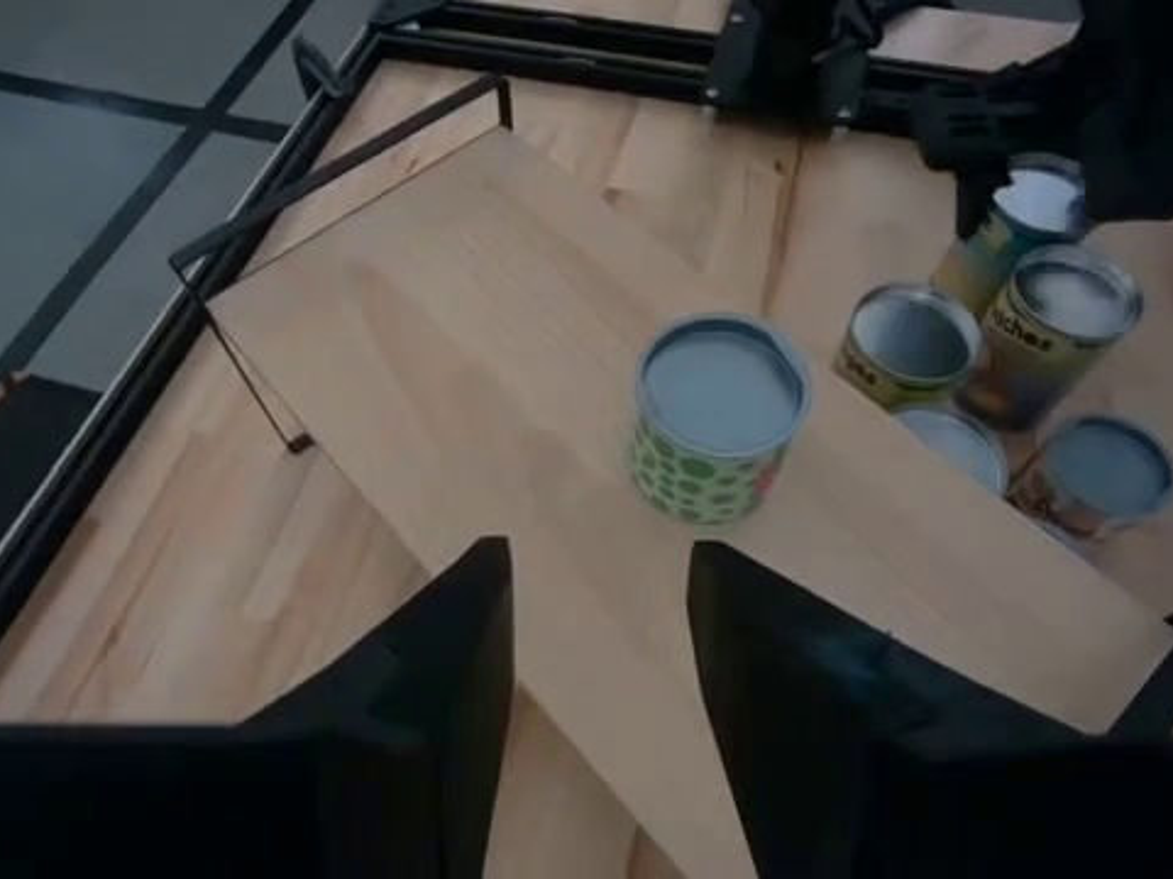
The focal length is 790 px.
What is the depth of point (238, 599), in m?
0.471
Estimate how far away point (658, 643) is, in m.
0.300
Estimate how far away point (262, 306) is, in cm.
39.5
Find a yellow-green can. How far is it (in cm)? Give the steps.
Location: (910, 343)
Edge pixels: (851, 319), (962, 375)
Apparent size = √((962 - 851)² + (375 - 319)²) = 124 px
True size ≈ 6.3 cm
Distance = focal length · true size / apparent size = 790 · 6.3 / 124 = 40.1 cm
